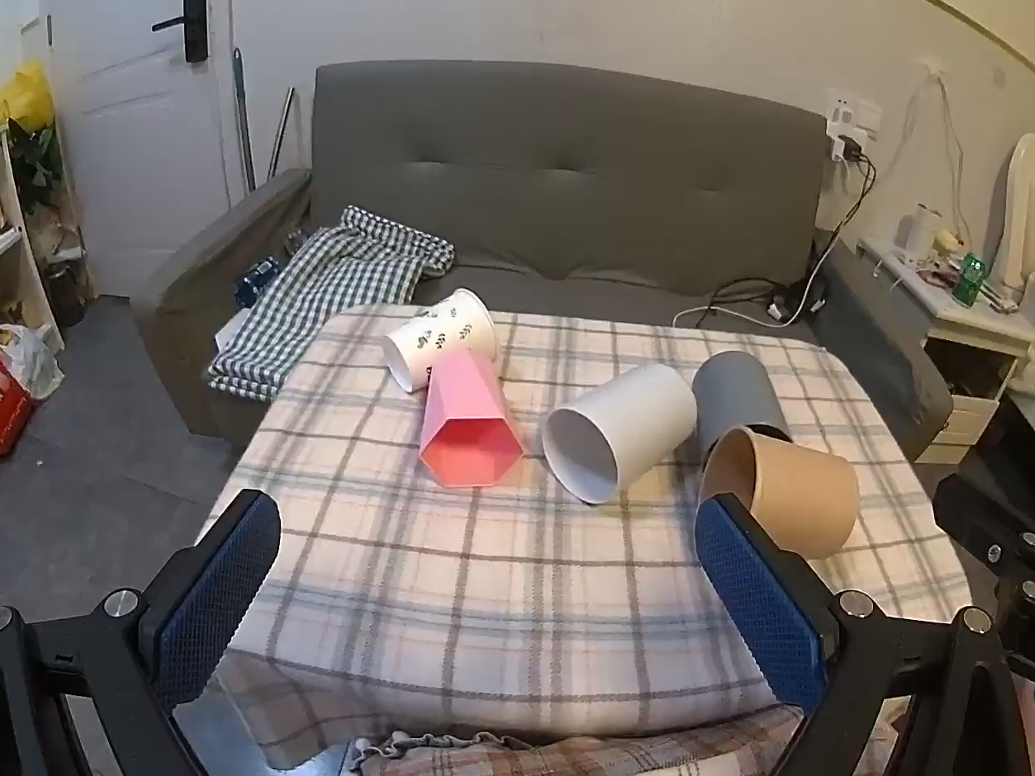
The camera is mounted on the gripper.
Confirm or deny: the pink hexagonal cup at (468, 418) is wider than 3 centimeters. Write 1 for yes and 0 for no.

1

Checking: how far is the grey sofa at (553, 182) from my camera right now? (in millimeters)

1013 millimeters

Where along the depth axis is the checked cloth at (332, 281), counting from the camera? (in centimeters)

90.3 centimeters

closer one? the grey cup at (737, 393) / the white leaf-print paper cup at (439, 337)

The grey cup

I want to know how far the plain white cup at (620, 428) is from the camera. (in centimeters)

30.9 centimeters

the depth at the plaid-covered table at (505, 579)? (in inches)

11.3 inches

